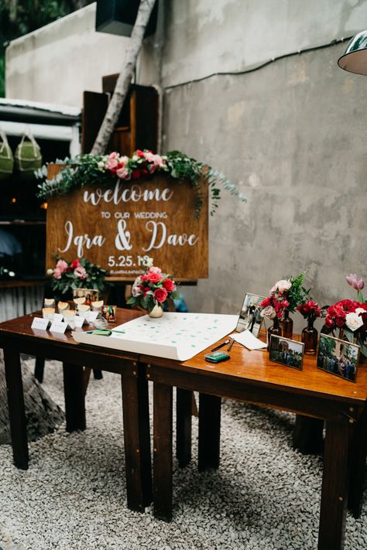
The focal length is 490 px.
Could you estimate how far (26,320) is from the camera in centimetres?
296

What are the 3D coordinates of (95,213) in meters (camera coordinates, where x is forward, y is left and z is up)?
(3.39, 0.60, 0.43)

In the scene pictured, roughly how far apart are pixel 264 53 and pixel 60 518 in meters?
3.66

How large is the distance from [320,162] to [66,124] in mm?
2854

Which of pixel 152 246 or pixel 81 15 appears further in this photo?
pixel 81 15

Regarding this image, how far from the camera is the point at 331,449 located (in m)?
1.91

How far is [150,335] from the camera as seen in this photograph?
250cm

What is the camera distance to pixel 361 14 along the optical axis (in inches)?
130

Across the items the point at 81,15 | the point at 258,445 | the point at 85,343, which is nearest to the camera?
the point at 85,343

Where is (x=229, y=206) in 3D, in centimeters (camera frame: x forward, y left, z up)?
(454, -42, 63)

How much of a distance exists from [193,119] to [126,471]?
3.47 metres

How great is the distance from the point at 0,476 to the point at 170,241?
1.78 metres

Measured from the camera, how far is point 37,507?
99.7 inches

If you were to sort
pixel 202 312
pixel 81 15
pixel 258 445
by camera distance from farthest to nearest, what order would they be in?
pixel 81 15
pixel 202 312
pixel 258 445

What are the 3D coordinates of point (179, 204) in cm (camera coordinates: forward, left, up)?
(338, 3, 48)

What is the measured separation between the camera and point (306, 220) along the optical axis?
3.83m

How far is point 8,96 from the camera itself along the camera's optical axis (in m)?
7.98

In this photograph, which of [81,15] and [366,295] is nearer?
[366,295]

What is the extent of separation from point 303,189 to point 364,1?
4.29 ft

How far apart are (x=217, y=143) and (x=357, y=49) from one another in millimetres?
2399

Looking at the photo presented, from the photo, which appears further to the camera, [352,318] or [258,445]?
[258,445]

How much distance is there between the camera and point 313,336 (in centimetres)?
234

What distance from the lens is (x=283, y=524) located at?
243 centimetres
